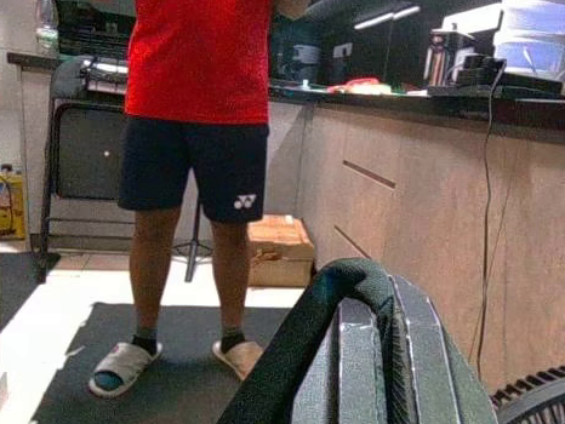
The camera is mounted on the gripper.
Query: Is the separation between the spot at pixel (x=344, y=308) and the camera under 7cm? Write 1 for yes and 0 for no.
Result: 0
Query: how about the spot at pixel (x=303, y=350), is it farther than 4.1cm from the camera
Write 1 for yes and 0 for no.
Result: 1
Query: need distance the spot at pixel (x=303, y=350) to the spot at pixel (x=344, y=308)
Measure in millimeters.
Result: 12mm
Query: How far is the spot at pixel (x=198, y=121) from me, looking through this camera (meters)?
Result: 1.18m
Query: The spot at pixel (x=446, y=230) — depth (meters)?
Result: 1.08m
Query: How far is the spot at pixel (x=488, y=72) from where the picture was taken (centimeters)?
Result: 93cm
